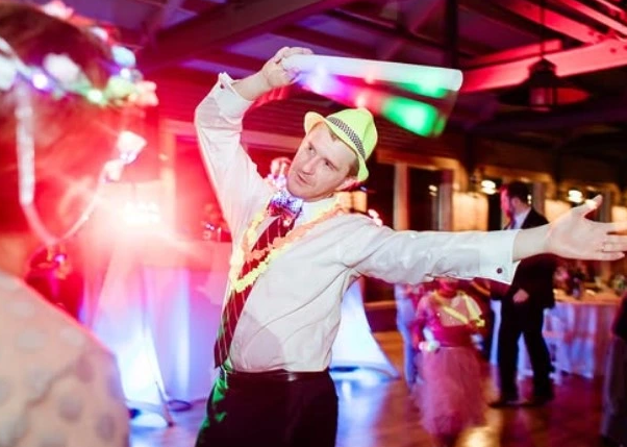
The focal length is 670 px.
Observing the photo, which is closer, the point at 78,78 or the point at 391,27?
the point at 78,78

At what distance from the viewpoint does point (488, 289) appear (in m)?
5.78

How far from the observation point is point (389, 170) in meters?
9.17

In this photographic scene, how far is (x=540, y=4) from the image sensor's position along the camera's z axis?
5516 mm

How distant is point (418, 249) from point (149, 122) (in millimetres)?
5320

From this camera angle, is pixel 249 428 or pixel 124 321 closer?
pixel 249 428

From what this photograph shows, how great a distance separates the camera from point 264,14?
4626 millimetres

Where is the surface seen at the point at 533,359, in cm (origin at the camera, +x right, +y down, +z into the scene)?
(159, 98, 479)

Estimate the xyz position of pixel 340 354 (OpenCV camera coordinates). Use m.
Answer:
(0.22, 1.07, 5.46)

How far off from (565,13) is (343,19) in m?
1.97

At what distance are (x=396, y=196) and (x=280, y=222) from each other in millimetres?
7496

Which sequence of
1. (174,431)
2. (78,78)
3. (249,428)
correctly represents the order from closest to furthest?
(78,78)
(249,428)
(174,431)

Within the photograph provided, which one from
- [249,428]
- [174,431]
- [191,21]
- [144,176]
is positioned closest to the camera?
[249,428]

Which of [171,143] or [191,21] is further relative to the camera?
[171,143]

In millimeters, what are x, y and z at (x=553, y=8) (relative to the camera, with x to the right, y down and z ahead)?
(2047, -1829, 5682)

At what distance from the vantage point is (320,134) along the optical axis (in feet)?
5.81

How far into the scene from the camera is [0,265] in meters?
0.76

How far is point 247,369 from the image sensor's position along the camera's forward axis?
1677mm

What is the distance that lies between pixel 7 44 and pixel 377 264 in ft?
3.55

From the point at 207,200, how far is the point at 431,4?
10.2ft

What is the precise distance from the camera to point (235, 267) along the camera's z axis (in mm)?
1794

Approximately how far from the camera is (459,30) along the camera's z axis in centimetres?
759

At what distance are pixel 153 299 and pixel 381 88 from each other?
3121 millimetres
